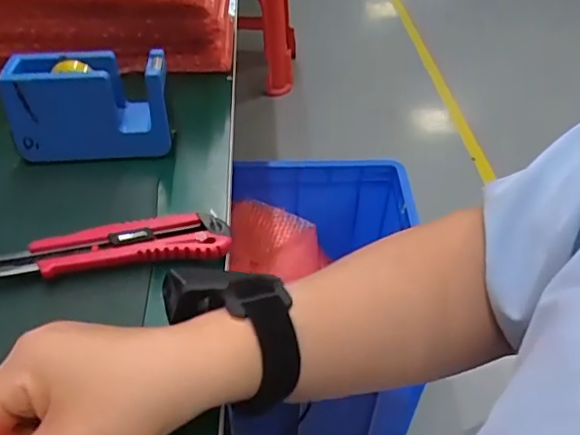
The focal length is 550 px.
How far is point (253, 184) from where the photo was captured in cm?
110.5

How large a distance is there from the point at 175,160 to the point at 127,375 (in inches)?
10.82

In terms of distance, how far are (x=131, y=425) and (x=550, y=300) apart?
0.619ft

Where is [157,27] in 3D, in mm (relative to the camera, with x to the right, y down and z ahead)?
(-132, -189, 538)

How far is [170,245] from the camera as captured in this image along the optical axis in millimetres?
367

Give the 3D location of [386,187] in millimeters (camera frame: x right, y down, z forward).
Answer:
(196, -61, 1130)

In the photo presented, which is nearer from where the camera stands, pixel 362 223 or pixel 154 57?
pixel 154 57

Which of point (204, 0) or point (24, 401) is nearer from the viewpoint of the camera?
point (24, 401)

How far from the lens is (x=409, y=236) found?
1.137ft

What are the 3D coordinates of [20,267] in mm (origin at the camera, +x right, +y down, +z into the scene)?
(-178, 33, 351)

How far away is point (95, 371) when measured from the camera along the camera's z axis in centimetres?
23.6

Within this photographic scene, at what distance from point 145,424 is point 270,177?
87.5 cm

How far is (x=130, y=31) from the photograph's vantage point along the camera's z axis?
0.54 m

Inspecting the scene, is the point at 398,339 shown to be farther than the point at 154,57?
No

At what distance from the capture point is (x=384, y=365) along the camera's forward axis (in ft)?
1.03

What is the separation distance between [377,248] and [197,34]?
1.097 feet

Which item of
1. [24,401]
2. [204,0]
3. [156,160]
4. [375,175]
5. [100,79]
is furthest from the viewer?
[375,175]

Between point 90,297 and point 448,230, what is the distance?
24.0 centimetres

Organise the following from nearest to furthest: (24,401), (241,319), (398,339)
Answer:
(24,401)
(241,319)
(398,339)

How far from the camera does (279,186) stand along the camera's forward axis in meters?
1.11

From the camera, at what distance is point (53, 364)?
234mm

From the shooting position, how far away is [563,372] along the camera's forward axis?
19.1 cm

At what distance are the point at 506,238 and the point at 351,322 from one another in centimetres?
9.4
